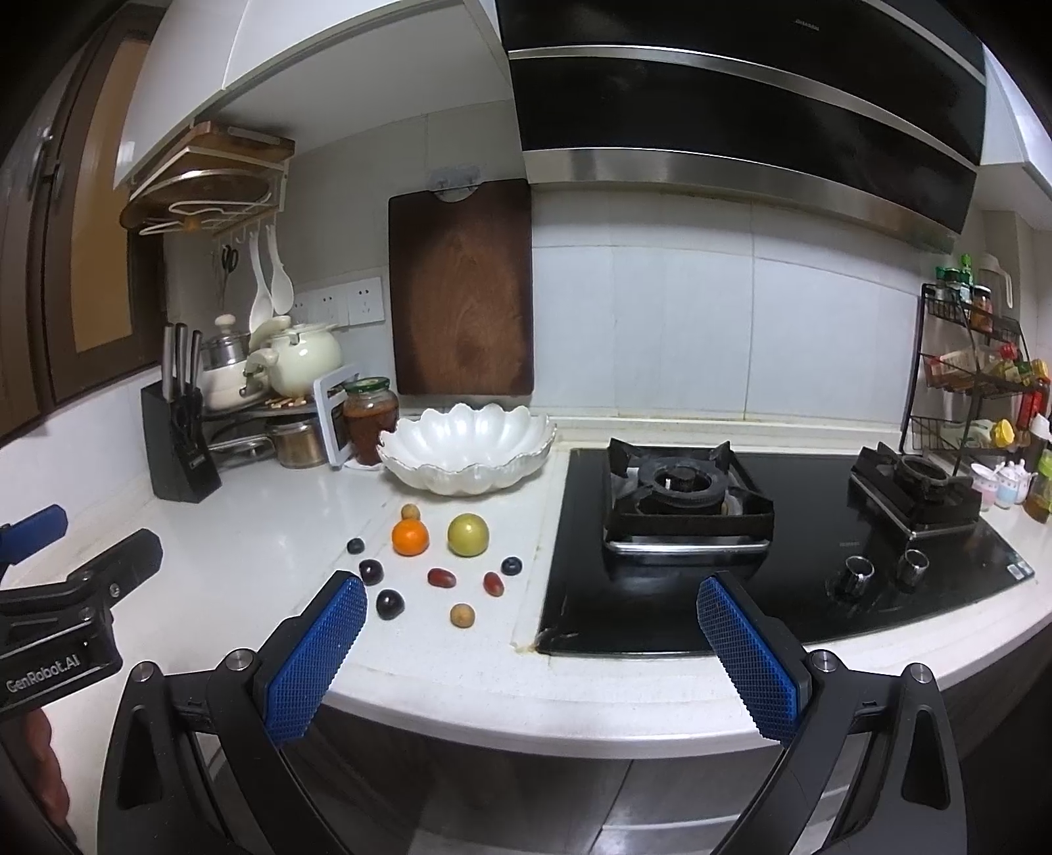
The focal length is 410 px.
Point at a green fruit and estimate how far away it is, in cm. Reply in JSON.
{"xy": [469, 535], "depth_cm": 43.7}
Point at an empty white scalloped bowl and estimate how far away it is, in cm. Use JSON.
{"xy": [469, 448], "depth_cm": 72.5}
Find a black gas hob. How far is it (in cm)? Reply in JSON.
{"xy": [755, 526], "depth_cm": 40.7}
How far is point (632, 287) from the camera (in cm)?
64.9
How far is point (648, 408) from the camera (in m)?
0.734
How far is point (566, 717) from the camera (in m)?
0.256
